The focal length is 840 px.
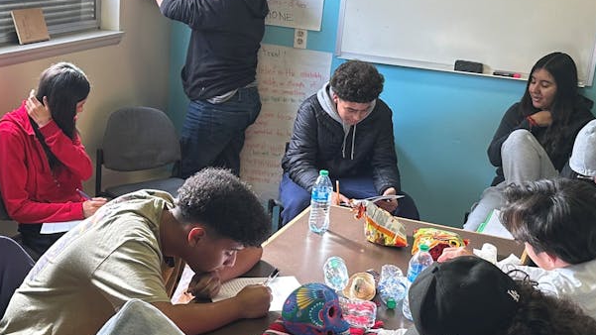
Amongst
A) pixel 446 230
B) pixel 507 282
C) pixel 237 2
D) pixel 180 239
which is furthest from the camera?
pixel 237 2

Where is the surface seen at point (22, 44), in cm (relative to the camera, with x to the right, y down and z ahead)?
(-124, -56, 371)

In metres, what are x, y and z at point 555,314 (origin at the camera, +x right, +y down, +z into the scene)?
(0.44, 0.26, 1.49)

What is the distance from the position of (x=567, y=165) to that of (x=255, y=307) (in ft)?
7.16

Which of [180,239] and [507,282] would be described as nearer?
[507,282]

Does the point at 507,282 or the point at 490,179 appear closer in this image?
the point at 507,282

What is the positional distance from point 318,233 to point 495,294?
1397 mm

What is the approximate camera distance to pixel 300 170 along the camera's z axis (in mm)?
3966

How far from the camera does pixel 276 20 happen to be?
15.4 feet

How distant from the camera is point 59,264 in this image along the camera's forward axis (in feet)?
6.56

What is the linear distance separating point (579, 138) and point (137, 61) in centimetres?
240

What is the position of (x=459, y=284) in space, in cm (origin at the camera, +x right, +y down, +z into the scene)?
(29, 21, 151)

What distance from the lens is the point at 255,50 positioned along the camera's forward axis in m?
4.61

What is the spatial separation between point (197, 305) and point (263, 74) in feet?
9.46

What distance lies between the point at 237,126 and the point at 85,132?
2.74 feet

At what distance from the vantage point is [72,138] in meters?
3.37

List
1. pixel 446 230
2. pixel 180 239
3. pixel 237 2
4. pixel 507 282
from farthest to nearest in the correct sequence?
1. pixel 237 2
2. pixel 446 230
3. pixel 180 239
4. pixel 507 282

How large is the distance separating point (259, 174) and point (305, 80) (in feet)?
2.05

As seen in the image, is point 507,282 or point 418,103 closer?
point 507,282

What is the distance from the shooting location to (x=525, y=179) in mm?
3732

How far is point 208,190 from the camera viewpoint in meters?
2.05

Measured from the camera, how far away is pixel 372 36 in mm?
4553

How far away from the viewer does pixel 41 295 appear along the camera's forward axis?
2023 mm
